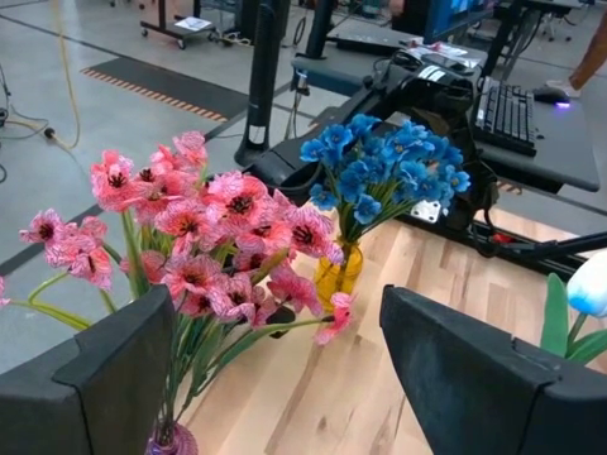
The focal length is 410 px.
Q1. To narrow the gripper's gap from the tulip stem at pixel x=582, y=316, is a move to the left or to the right needed?
A1. Right

Q2. Which sideways move, left or right, lines the gripper up with the broad leaf at pixel x=557, y=310?
A2. Right

Q3. The gripper should steer clear of the tulip stem at pixel x=582, y=316. Does that mean moving down or up in the image?
A3. Up

Q4. To increase the distance from the broad leaf at pixel x=557, y=310, which vertical direction in the image should the gripper take?
A4. Up

